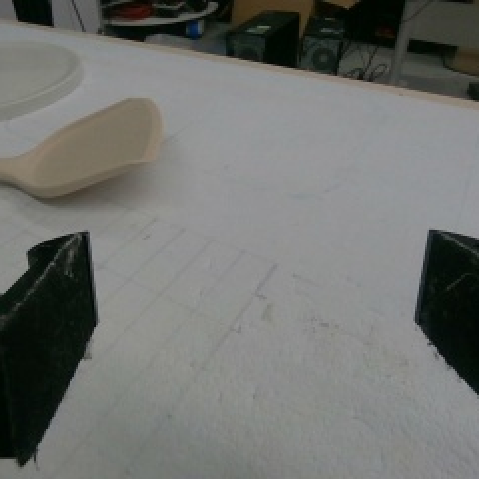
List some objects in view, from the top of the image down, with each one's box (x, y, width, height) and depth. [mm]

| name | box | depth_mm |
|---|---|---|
| black computer tower | [226, 10, 73, 58] | 1632 |
| black computer tower | [299, 18, 46, 56] | 1616 |

